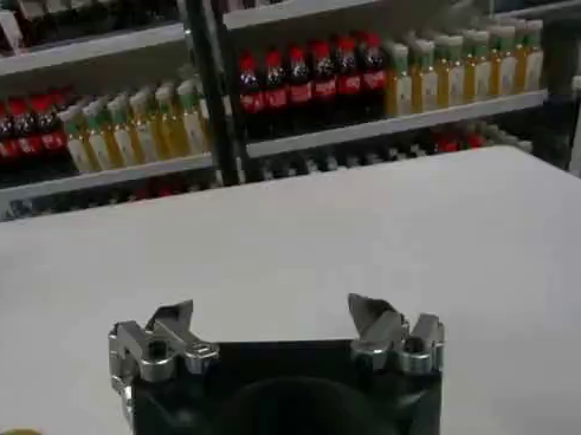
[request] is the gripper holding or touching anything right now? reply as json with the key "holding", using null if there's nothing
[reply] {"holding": null}
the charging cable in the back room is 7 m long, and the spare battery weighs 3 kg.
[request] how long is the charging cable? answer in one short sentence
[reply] the charging cable is 7 m long.
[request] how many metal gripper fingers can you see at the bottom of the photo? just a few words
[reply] two metal fingers
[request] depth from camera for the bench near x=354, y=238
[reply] Maybe 47.6 centimetres.
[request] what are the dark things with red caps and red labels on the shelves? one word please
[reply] bottles
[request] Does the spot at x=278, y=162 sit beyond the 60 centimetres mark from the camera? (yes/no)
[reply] yes
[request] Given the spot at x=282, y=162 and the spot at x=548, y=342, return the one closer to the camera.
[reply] The spot at x=548, y=342, it seems.
